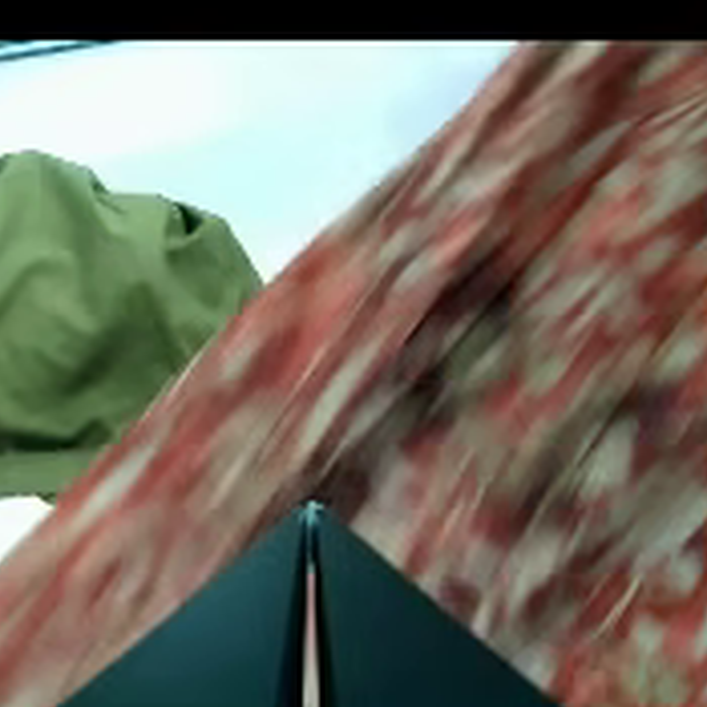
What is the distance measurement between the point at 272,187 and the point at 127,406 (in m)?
0.26

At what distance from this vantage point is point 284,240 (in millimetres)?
832

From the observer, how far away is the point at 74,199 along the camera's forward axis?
696 mm

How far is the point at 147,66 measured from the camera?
0.93 metres

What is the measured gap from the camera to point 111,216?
704 millimetres

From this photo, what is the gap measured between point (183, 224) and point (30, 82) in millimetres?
250

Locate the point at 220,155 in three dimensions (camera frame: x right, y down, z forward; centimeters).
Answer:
(-12.0, -17.9, 87.7)

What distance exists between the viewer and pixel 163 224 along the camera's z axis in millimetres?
722

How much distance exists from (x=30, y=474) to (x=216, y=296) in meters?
0.20

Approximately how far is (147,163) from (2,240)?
0.708 ft

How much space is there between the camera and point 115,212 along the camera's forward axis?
0.72m

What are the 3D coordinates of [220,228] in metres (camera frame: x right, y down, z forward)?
(-0.105, -0.099, 0.763)

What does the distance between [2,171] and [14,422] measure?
0.614 feet

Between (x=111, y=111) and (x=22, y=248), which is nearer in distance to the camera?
(x=22, y=248)

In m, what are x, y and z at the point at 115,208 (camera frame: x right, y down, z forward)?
(-0.178, -0.109, 0.721)

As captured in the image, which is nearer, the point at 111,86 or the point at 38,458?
the point at 38,458

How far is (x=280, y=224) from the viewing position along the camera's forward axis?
0.84m

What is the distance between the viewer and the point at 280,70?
3.140 ft

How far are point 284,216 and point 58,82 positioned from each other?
25.8 cm

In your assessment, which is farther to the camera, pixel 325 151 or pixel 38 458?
pixel 325 151

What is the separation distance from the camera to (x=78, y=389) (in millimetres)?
687
